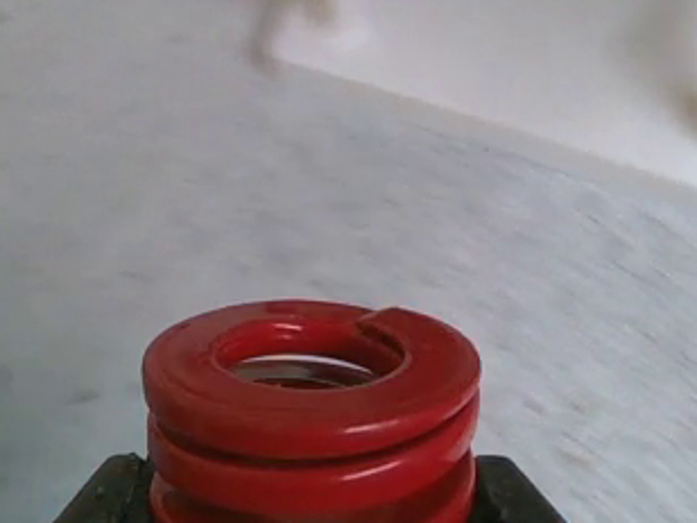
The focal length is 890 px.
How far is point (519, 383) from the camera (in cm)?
24.6
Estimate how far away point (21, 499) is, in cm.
23.5
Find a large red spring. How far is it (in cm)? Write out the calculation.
Pixel: (311, 424)
Edges: (155, 516), (467, 516)
Size in the image = 467 - 155 = 312 px
Physical size: about 2.9 cm
Depth = focal length * physical size / size in the image = 890 * 2.9 / 312 = 8.3 cm
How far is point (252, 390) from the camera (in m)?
0.082
